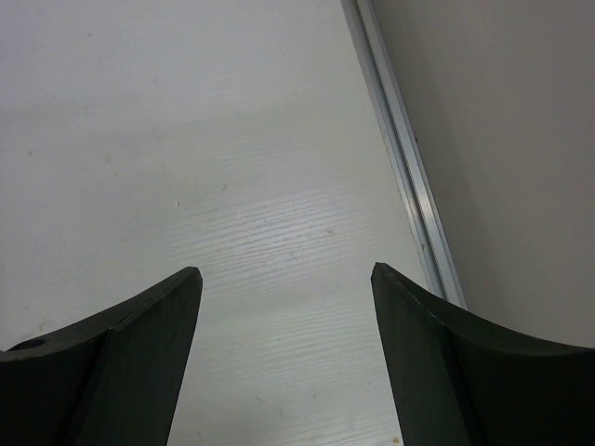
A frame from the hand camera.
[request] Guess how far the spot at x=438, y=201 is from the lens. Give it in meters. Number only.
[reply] 0.341
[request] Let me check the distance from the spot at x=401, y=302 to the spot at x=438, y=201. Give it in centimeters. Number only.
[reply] 25.8
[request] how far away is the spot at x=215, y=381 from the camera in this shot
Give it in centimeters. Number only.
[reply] 25.7
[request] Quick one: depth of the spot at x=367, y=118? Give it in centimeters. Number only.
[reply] 31.7
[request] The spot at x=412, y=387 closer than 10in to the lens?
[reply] yes
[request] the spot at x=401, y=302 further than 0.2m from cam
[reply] no
